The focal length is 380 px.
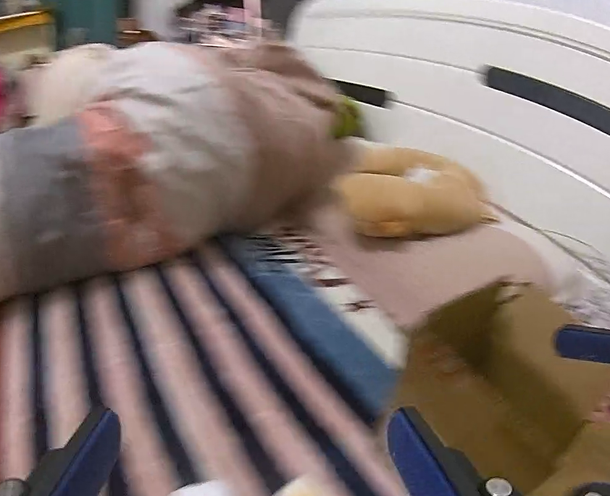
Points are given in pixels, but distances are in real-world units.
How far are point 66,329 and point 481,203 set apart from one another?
0.759 metres

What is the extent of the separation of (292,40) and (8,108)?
1.849 m

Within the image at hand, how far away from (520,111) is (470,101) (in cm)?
14.2

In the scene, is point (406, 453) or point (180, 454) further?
point (180, 454)

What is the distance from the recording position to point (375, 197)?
607 mm

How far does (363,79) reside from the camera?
3.652 ft

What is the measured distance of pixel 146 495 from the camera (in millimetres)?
262

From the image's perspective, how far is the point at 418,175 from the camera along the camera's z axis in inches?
28.24

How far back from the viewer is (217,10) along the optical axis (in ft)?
6.107

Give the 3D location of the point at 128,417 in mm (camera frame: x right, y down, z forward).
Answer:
(-185, 175, 338)

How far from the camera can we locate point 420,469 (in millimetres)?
86

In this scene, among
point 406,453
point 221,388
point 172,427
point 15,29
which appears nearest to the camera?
point 406,453

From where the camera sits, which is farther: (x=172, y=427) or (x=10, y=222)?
(x=10, y=222)

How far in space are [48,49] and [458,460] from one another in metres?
2.918

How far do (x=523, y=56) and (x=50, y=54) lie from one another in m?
2.672

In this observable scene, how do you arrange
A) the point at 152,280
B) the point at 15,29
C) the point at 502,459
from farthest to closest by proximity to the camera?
1. the point at 15,29
2. the point at 152,280
3. the point at 502,459

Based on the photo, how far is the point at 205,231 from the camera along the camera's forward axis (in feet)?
2.096

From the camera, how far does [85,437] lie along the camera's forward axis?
80 millimetres

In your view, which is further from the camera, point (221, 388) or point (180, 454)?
point (221, 388)

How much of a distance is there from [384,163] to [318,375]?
0.503m

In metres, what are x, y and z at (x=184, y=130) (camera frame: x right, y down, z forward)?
(-0.169, -0.176, 0.515)

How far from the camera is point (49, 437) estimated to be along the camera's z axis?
28.8cm

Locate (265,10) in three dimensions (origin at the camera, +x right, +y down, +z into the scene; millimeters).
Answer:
(-127, -1000, 1354)
